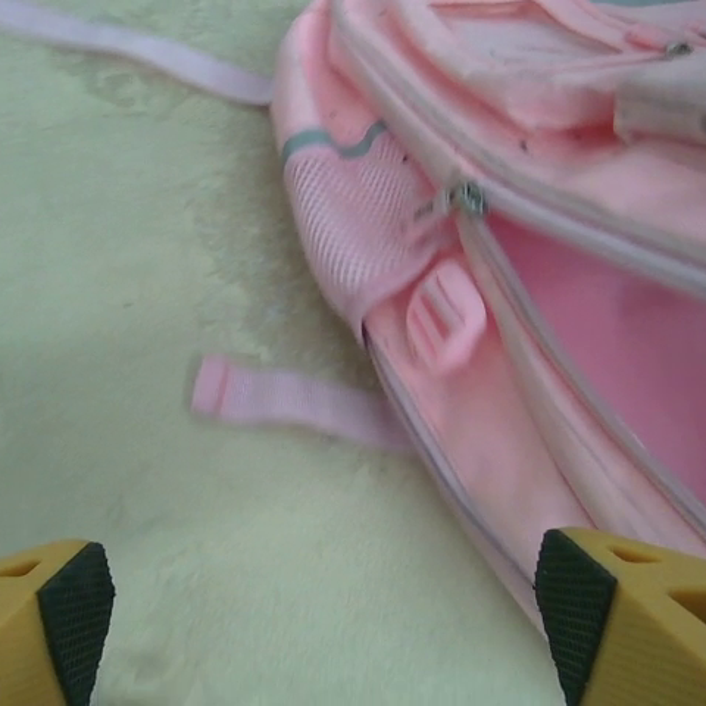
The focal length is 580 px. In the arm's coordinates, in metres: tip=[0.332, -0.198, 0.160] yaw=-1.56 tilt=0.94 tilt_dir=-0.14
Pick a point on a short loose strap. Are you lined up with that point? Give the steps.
Short loose strap: pixel (289, 400)
Spot straight below the gripper: (243, 605)
Error right in the picture: about 0.015 m
Error up in the picture: about 0.085 m
Picture right, in the arm's axes = (cos(yaw), sin(yaw)) = (cos(-1.56), sin(-1.56)) = (0.011, -1.000)
Picture up, in the arm's axes = (-sin(yaw), cos(yaw)) = (1.000, 0.011)
Move = error right * picture right + error up * picture up = 0.015 * (0.011, -1.000) + 0.085 * (1.000, 0.011) = (0.085, -0.014) m
Target = tip + move = (0.332, -0.198) + (0.085, -0.014) = (0.417, -0.212) m
Distance to move = sqrt(0.085^2 + (-0.014)^2) = 0.086 m
Lined up (within 0.02 m)? 0.086 >= 0.02, so no
